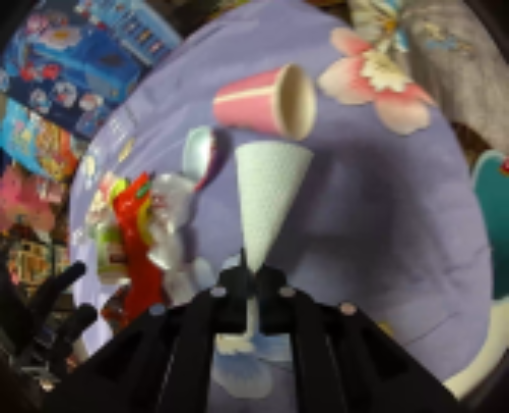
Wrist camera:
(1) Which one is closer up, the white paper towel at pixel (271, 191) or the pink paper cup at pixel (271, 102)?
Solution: white paper towel
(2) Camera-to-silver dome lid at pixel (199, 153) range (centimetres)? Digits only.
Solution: 20.9
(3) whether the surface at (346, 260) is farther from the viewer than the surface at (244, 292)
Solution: Yes
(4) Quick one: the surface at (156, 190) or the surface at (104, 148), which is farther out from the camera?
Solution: surface at (104, 148)
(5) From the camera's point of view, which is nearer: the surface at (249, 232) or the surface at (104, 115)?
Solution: surface at (249, 232)
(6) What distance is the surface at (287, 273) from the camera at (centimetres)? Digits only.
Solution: 15.4
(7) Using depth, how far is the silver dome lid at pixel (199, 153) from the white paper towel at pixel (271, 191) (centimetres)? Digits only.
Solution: 14.1
